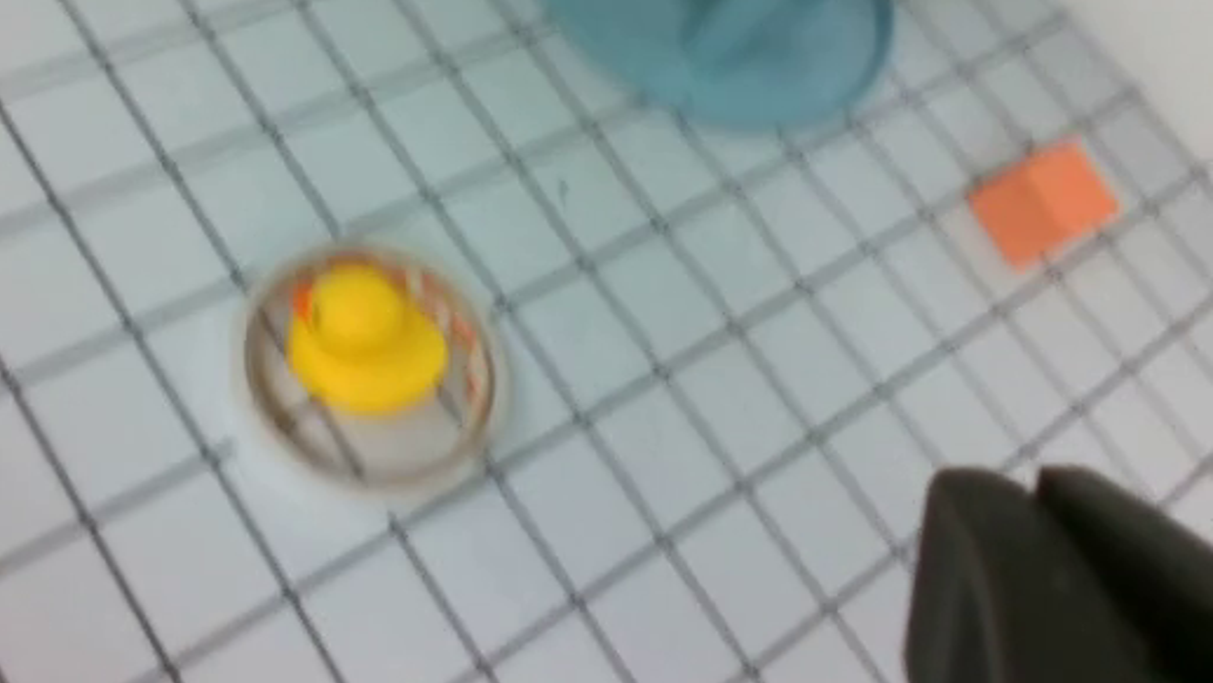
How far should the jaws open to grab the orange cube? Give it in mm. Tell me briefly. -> Just about 50 millimetres.
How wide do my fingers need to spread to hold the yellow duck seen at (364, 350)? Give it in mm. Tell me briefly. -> About 51 millimetres.
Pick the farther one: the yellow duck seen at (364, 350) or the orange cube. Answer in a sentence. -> The farther one is the orange cube.
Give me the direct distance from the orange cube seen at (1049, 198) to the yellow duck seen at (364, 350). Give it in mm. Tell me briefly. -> Around 312 millimetres, point to point.
